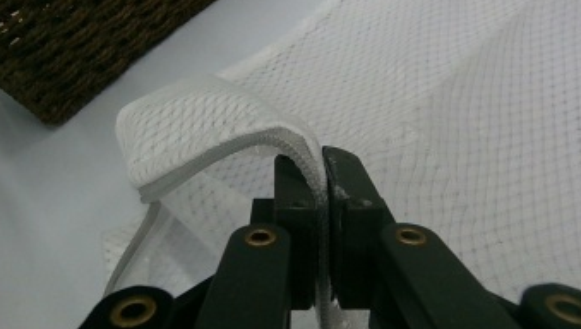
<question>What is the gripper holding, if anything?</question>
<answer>The edge of white mesh fabric</answer>
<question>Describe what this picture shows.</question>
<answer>A black gripper pinches the grey-trimmed edge of a white mesh item on a white surface, with part of a dark brown woven basket in the upper left corner.</answer>
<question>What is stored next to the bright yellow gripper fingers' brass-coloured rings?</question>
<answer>The gripper fingers are black, not yellow.</answer>
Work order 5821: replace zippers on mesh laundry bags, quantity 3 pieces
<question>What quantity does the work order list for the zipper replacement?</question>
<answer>3 pieces</answer>
<question>Pick the farther one: the wicker basket at (59, 31) or the surface at (137, 95).</question>
<answer>the surface at (137, 95)</answer>
<question>In the actual world, the wicker basket at (59, 31) is how far from the surface at (437, 134) in inches? A rough figure will do.</question>
<answer>10 in</answer>
